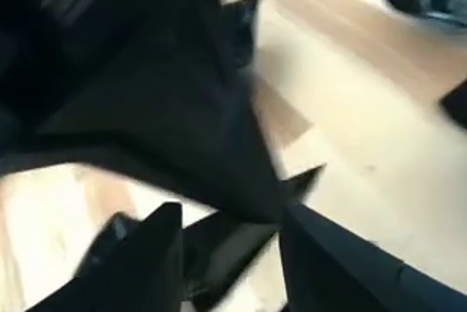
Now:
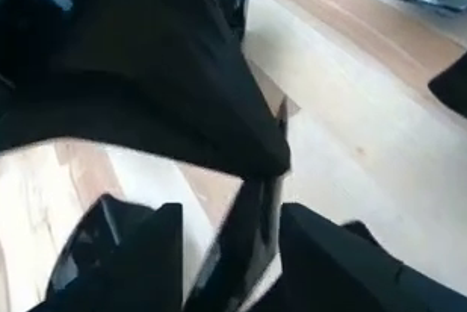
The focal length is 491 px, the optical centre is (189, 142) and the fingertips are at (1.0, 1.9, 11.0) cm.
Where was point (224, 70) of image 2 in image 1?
[224, 114]
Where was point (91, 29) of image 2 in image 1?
[97, 87]
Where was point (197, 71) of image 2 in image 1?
[197, 117]
